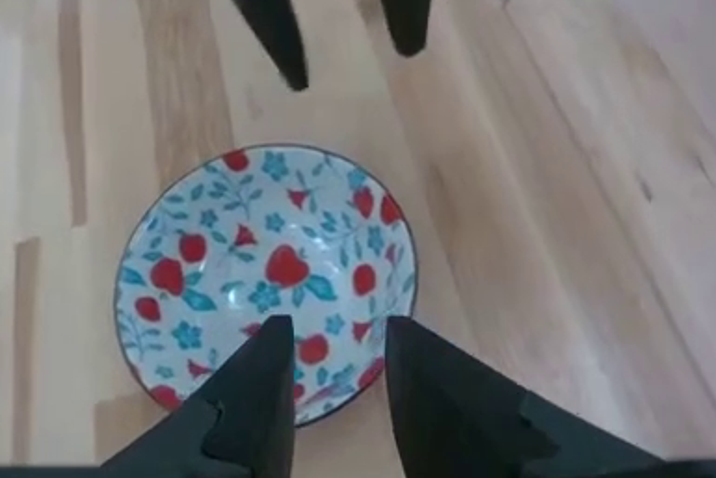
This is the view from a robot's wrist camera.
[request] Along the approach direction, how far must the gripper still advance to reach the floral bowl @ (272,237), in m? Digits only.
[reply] 0.170
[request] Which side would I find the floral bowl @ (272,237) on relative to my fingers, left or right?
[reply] left
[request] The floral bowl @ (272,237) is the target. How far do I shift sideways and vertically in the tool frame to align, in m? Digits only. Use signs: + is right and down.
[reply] [-0.014, 0.046]
